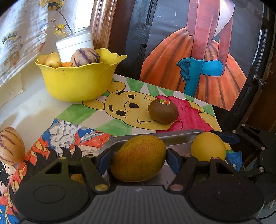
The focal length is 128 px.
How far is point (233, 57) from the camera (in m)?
0.474
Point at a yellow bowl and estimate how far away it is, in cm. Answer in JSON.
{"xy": [75, 82], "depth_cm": 20.8}
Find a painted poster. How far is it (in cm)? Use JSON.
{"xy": [198, 60], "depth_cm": 52.8}
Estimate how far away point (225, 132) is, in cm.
17.7
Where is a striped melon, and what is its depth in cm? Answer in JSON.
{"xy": [85, 57], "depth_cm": 17.9}
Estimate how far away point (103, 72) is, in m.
0.227
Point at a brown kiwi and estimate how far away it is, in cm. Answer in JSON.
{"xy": [163, 111], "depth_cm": 24.6}
